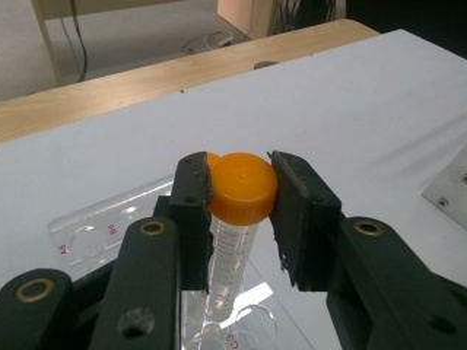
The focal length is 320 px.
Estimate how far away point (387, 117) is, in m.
0.35
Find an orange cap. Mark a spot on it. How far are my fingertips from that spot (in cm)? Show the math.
Where the fingertips would meet: at (235, 180), depth: about 11.2 cm
Orange cap: at (244, 183), depth: about 9.5 cm
Forward = object depth - fingertip depth = 9.5 - 11.2 = -1.7 cm
Right of the fingertips: about 0.1 cm
Down from the fingertips: about 0.0 cm
Total distance = sqrt(forward^2 + right^2 + down^2) = sqrt((-1.7)^2 + 0.1^2 + 0.0^2) = 1.7 cm
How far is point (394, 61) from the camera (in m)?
0.43
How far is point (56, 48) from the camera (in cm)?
172.8
